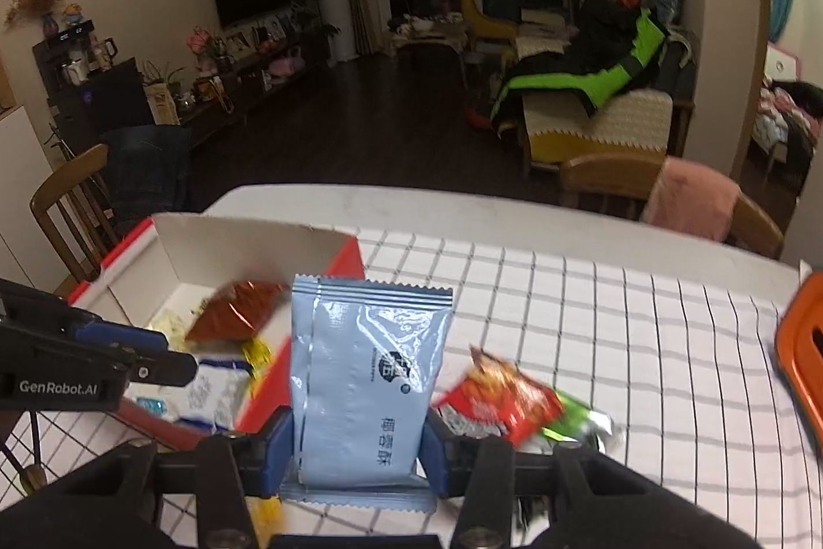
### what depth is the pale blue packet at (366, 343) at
Roughly 0.136 m from the viewpoint.

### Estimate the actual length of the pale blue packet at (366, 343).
I'd say 0.068 m.

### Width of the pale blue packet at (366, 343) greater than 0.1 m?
no

